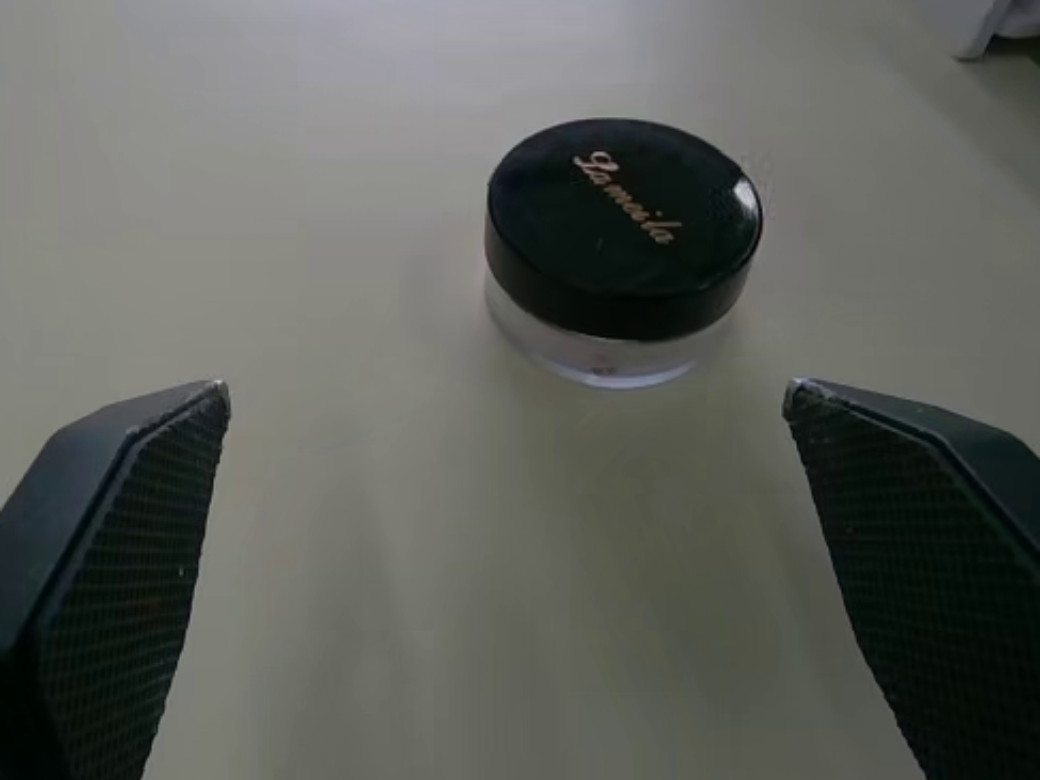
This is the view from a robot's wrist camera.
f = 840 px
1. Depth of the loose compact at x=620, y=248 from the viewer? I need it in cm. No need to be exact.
The loose compact at x=620, y=248 sits about 15cm away.
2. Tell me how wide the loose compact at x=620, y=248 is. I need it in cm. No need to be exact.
5cm or so.
